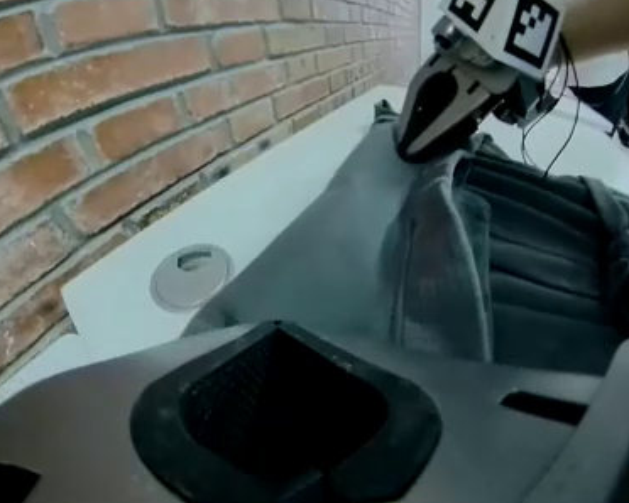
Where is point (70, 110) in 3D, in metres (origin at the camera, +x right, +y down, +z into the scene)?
(-0.212, -0.116, 0.138)

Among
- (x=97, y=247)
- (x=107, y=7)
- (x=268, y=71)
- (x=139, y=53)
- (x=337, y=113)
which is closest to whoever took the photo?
(x=107, y=7)

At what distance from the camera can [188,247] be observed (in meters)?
0.201

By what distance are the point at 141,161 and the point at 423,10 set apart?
2849 mm

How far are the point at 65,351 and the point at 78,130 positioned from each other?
0.622 feet

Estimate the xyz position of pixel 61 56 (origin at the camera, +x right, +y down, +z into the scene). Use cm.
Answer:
(-20.9, -15.6, 10.8)

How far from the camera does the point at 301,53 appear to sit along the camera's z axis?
0.405 m

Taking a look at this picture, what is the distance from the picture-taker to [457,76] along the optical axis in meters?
0.187

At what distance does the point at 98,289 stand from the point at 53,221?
0.287ft

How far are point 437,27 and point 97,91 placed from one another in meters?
0.321

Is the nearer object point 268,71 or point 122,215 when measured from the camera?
point 122,215

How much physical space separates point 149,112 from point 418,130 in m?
0.286

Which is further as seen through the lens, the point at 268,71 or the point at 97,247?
the point at 268,71

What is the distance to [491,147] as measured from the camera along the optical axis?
0.912ft

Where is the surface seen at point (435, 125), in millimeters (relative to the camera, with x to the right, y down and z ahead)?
(118, -113, 215)

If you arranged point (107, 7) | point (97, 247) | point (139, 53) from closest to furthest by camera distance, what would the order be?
point (107, 7) → point (139, 53) → point (97, 247)

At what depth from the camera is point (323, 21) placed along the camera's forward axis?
42.9cm

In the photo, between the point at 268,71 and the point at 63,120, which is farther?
the point at 268,71

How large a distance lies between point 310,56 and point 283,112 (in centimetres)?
15.6

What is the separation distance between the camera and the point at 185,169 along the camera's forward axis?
11.15 inches

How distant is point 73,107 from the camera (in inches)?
5.47

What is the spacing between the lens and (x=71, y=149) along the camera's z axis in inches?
6.06

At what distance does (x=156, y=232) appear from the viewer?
0.703ft
